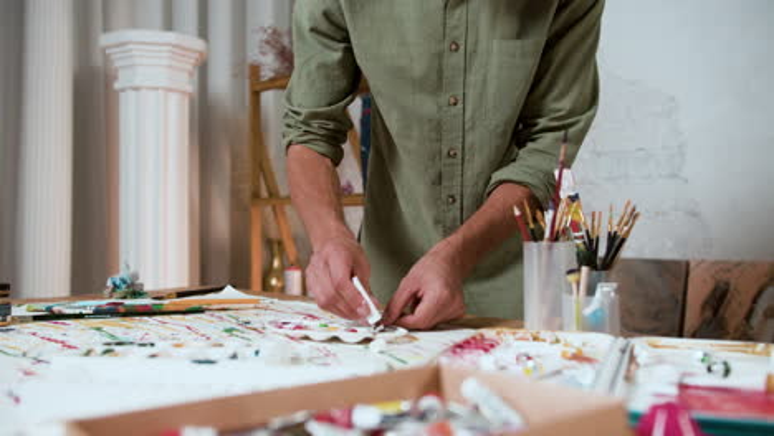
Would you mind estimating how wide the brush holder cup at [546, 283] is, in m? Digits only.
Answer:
0.07
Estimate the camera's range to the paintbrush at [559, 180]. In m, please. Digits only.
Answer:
1.79
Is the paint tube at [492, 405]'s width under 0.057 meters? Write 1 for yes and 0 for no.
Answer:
1
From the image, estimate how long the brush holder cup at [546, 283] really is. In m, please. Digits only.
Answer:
0.14
